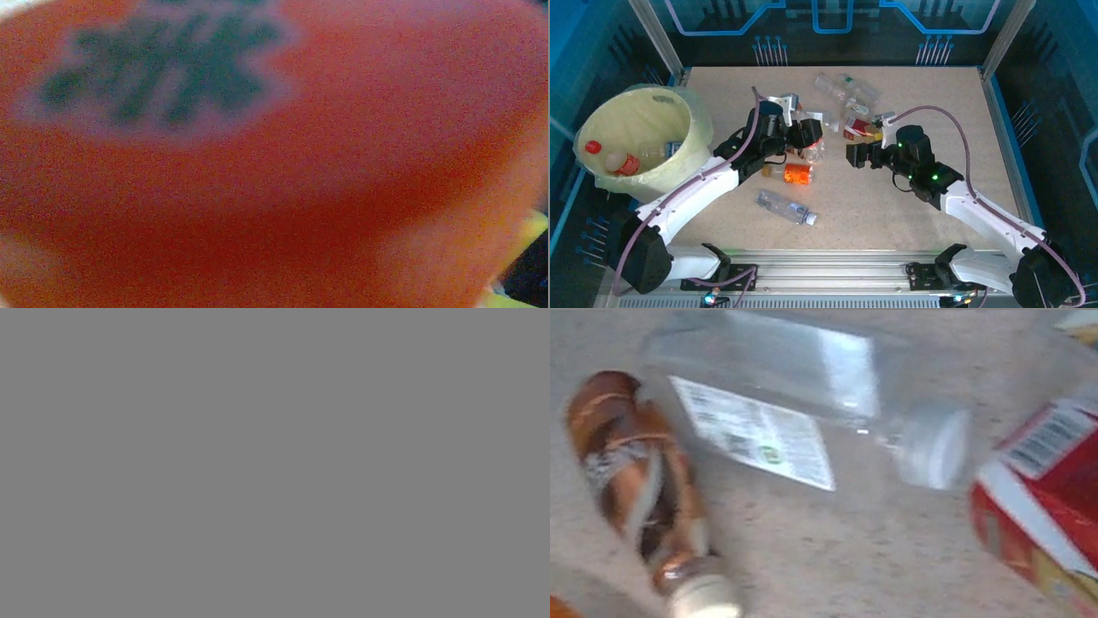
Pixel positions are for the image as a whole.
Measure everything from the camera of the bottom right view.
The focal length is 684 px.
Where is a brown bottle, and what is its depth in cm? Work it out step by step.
Pixel: (646, 476)
Edge pixels: (609, 525), (696, 487)
Size in pixels = sqrt((696 - 609)^2 + (525 - 487)^2) = 95 px
True size: about 5.0 cm
Distance = focal length * true size / size in pixels = 684 * 5.0 / 95 = 36.0 cm
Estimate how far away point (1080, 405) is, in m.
0.27
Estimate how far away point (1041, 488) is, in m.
0.26
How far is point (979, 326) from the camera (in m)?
0.40
